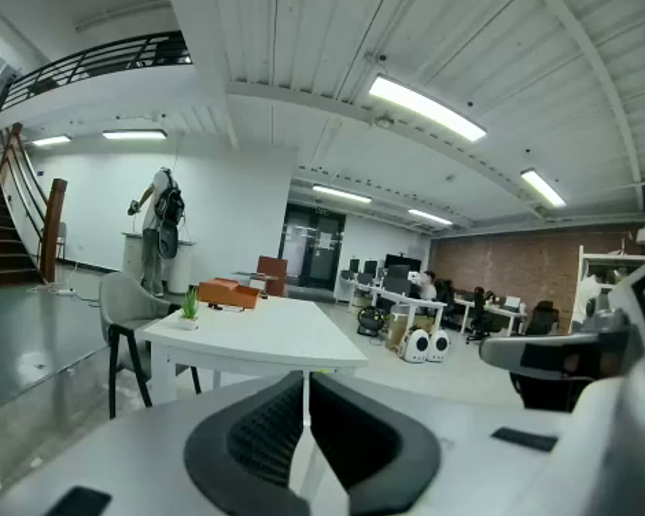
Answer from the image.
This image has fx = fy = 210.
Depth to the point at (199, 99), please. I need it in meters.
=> The point at (199, 99) sits about 1.910 meters away.
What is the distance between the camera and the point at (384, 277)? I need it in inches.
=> Estimated at 144.6 inches.
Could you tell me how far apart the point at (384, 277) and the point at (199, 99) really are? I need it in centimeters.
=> It comes to 384.7 centimeters.
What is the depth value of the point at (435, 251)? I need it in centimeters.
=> It's about 551.4 centimeters away.
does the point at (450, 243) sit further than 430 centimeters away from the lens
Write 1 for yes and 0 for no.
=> 1
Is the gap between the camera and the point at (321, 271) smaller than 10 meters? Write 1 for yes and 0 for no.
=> 1
